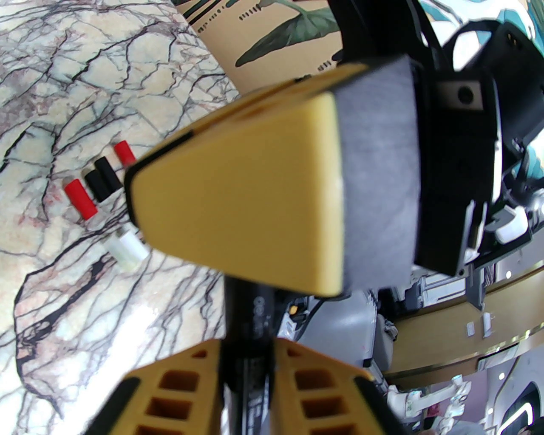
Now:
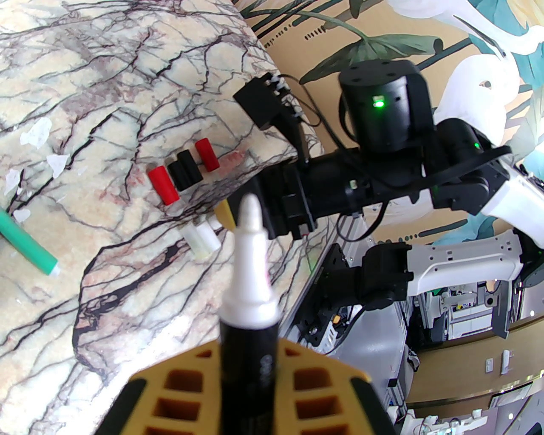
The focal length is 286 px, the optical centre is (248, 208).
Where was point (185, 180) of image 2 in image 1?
[103, 190]
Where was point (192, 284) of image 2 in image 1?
[123, 299]
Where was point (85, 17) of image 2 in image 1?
[2, 31]
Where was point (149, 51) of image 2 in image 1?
[66, 55]
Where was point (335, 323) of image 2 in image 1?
[292, 314]
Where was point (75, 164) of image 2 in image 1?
out of view
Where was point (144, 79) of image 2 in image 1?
[58, 86]
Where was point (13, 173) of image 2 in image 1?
out of view
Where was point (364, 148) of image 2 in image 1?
moved
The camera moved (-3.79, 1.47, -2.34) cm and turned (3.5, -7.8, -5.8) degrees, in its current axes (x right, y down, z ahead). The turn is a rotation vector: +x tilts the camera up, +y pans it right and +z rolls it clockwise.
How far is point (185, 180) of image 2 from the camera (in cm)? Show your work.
Match in image 1: (103, 190)
Lens distortion: too large to triangulate
Estimated depth ~ 28.5 cm
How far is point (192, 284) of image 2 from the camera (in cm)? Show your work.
Match in image 1: (123, 299)
Lens distortion: too large to triangulate
Estimated depth ~ 26.9 cm
